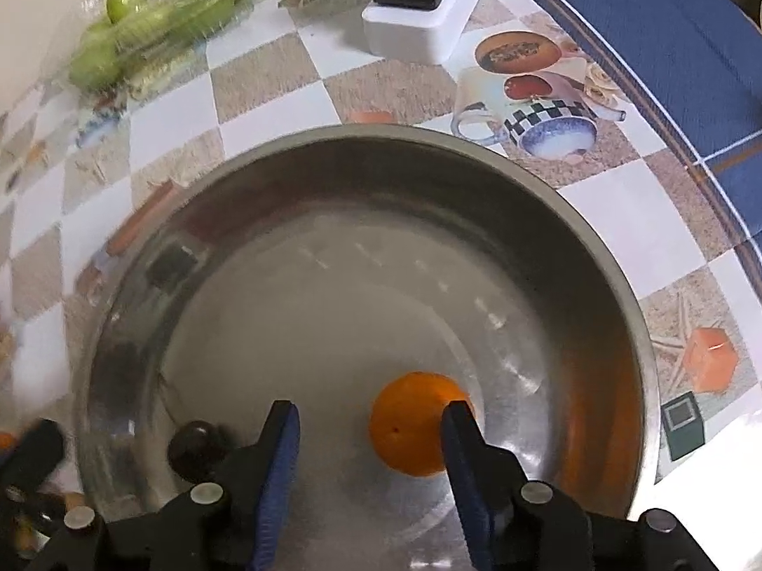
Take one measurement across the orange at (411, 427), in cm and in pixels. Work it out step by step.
Real size ≈ 3.4 cm
Endpoints: (396, 468), (432, 373)
Size in the image = sqrt((432 - 396)^2 + (468 - 373)^2) = 102 px
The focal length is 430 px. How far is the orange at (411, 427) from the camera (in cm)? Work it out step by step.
Distance = focal length * real size / size in the image = 430 * 3.4 / 102 = 14.3 cm
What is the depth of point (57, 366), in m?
0.207
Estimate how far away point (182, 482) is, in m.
0.169
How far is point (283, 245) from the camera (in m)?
0.192
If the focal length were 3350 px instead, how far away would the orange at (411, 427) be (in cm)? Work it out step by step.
Distance = focal length * real size / size in the image = 3350 * 3.4 / 102 = 111.7 cm
